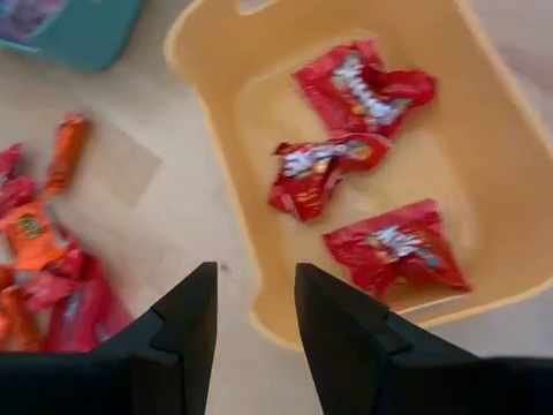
For a straight-on approach to the yellow bin located at 472,157, what lateral and vertical repositioning does the gripper need first, in mm? No need to be exact.
Answer:
Move the gripper 127 millimeters to the right and 12 millimeters up.
For a straight-on approach to the orange candy located at 76,125, what lateral and vertical repositioning does the gripper need first, in mm? No need to be exact.
Answer:
Move the gripper 138 millimeters to the left and 13 millimeters up.
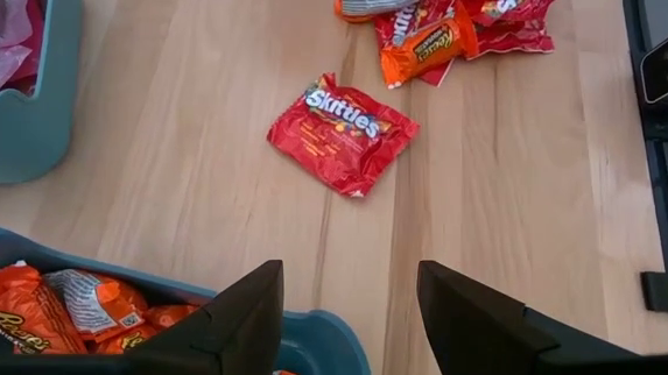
For a straight-on approach to the orange candy packet located at 105,304, what lateral and vertical repositioning does the gripper need first, in mm? No need to be exact.
Answer:
Move the gripper 114 millimeters to the left and 47 millimeters down.
